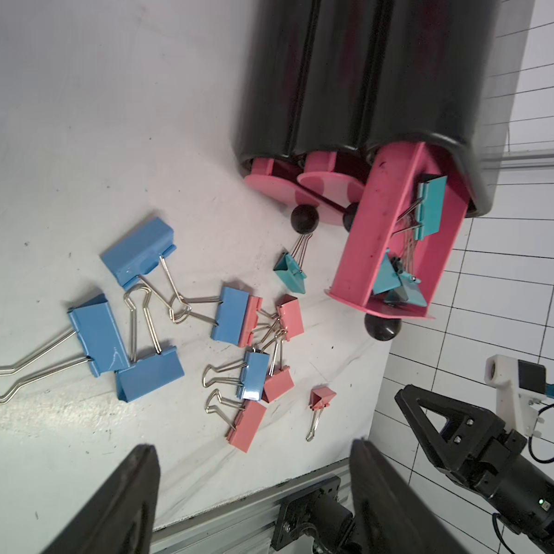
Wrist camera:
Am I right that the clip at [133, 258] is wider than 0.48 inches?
yep
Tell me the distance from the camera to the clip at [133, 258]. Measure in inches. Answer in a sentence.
In this image, the depth of the clip at [133, 258] is roughly 8.9 inches.
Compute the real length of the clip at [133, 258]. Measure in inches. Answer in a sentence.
The real-world length of the clip at [133, 258] comes to approximately 2.1 inches.
